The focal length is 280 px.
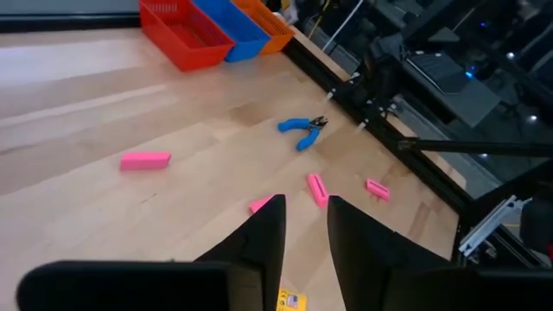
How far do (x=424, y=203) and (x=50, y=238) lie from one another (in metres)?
0.630

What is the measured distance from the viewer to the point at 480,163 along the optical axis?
8.880 ft

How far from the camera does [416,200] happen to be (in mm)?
590

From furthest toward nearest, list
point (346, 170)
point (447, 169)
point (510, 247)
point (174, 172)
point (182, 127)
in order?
point (447, 169), point (510, 247), point (346, 170), point (182, 127), point (174, 172)

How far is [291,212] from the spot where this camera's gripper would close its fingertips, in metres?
0.315

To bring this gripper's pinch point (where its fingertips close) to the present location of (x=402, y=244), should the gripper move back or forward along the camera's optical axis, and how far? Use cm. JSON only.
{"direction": "back", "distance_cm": 4.2}

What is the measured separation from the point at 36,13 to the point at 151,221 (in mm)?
361

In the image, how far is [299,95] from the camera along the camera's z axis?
0.636 m

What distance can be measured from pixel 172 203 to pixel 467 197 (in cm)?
65.6

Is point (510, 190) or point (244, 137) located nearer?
point (244, 137)

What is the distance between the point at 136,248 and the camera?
0.294 m

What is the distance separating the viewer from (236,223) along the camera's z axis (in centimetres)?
36.6

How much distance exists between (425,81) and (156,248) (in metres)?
0.958

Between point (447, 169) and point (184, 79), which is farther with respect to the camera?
point (447, 169)

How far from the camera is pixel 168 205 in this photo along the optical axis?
339mm

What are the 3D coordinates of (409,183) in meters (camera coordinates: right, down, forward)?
(0.289, 0.055, 0.621)

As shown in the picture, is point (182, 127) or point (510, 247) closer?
point (182, 127)

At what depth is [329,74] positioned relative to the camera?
736 mm

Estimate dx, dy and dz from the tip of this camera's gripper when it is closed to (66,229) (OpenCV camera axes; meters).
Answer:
(-0.222, 0.051, 0.165)

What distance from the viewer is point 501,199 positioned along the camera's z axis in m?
0.573

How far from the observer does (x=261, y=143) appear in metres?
0.480

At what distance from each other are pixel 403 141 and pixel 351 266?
0.631 metres

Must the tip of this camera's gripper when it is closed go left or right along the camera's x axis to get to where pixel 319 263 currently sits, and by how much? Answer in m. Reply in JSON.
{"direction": "right", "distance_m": 0.045}

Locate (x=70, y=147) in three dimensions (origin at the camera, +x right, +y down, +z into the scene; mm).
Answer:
(-246, -13, 326)

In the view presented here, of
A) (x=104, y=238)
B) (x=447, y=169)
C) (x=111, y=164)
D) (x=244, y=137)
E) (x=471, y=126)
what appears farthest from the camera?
(x=471, y=126)

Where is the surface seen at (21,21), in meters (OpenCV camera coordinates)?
(-0.356, -0.190, 0.384)

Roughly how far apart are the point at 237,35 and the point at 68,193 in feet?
1.630
